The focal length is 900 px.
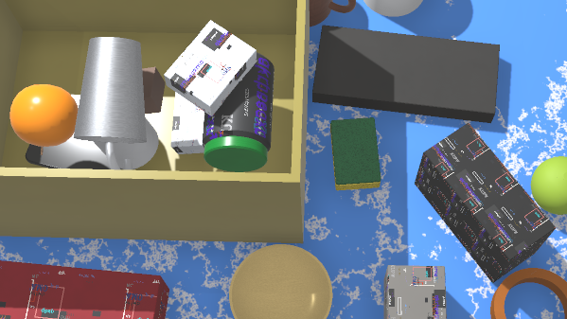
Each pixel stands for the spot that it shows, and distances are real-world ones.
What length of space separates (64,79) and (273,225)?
36.8 centimetres

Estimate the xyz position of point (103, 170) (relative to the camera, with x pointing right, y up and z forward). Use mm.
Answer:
(-183, -12, 920)

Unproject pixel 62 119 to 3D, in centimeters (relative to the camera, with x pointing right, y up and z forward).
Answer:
(-25.1, 4.5, 102.9)

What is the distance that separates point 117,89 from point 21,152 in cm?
26.4

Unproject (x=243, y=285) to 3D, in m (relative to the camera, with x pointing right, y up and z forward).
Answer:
(-0.048, -0.152, 1.084)

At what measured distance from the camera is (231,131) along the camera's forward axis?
1.038 meters

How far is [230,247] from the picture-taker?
43.83 inches

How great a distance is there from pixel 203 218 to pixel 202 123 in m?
0.155

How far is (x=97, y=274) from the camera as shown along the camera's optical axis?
1.035m

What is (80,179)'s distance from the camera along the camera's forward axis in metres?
0.923

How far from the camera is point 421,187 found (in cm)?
111.7

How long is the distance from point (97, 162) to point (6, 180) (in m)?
0.222

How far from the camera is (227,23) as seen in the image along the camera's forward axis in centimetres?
119.4

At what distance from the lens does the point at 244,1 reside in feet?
3.746

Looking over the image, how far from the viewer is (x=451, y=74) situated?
45.50 inches

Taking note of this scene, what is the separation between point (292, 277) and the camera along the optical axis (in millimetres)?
1092
